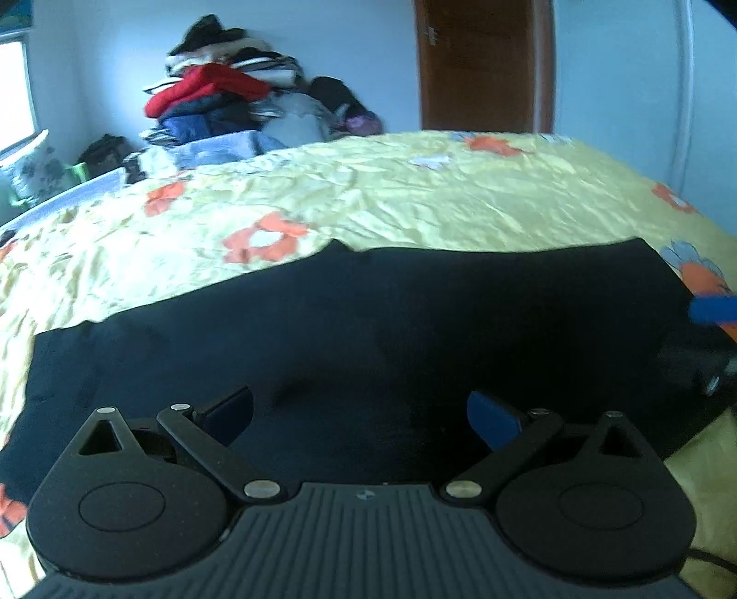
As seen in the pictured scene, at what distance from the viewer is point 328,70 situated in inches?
71.30

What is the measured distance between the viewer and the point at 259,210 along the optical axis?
373mm

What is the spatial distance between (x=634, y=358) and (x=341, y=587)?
20.5 centimetres

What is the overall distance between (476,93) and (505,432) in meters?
2.397

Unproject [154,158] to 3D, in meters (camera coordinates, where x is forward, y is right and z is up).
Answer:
(0.700, -0.546, 0.394)

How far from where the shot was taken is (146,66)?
1571 mm

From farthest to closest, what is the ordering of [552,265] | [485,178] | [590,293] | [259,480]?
[485,178]
[552,265]
[590,293]
[259,480]

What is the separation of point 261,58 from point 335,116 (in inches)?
22.16

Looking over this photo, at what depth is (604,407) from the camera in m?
0.142

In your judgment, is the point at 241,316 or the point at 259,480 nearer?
the point at 259,480

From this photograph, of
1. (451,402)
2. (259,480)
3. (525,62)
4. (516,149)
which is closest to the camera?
(259,480)

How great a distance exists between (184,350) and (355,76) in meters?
2.268

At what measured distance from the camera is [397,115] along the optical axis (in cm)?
203.6

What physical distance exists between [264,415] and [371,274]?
0.391 feet

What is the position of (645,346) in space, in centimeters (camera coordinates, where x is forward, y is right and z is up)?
(16.2, 17.5, -2.2)

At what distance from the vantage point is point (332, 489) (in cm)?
6.2

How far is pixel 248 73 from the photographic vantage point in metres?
1.457

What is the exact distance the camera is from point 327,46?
170.5 centimetres

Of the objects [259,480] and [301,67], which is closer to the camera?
[259,480]

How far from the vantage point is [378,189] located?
37.9 cm

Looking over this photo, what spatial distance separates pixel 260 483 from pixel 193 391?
0.398ft

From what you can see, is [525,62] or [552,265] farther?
[525,62]

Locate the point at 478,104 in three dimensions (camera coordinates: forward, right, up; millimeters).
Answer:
(1909, 754, 1377)
